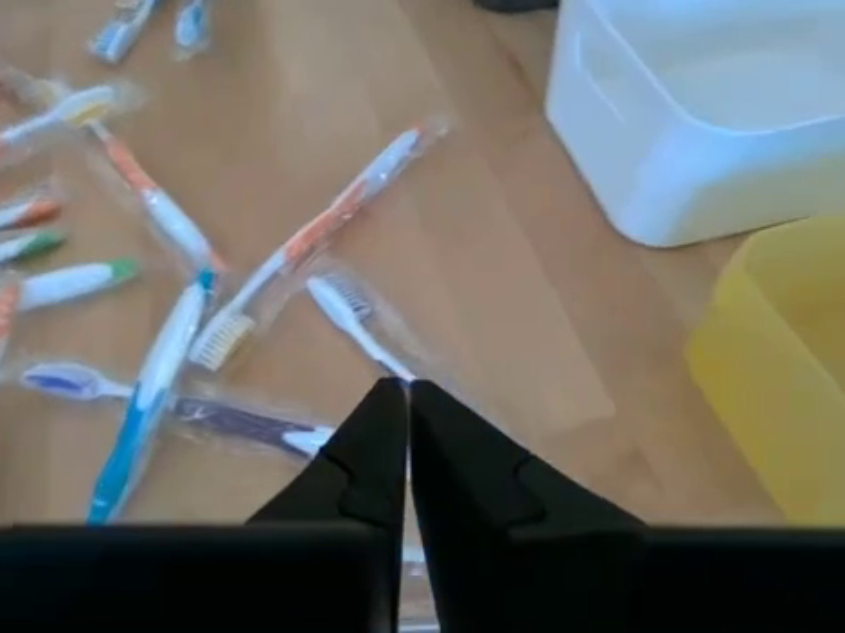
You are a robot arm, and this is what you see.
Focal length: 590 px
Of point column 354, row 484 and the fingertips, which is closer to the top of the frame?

The fingertips are closer to the top edge than point column 354, row 484.

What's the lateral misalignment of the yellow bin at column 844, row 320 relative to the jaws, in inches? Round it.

Looks like 8 in to the right.

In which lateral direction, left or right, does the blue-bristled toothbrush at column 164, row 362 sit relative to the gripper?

Confirmed: left.

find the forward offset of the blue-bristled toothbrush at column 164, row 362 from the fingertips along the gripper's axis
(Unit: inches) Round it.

About 5 in.

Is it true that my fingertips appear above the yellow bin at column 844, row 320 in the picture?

No.

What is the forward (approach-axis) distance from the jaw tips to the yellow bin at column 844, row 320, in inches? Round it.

Around 6 in to go.

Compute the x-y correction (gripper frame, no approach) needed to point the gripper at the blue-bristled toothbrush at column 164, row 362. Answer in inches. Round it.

Go 4 in to the left and 2 in down.

